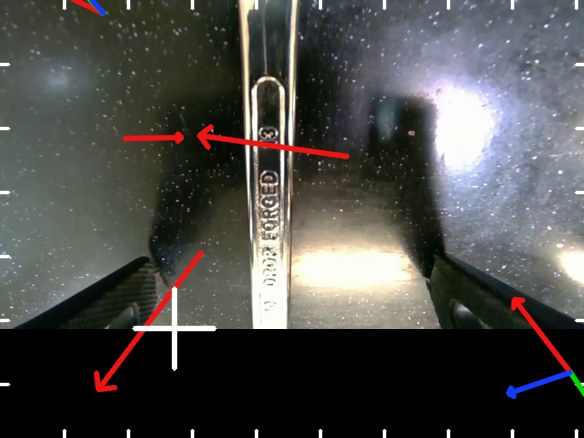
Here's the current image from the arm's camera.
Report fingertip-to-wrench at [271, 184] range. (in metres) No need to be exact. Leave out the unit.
0.03

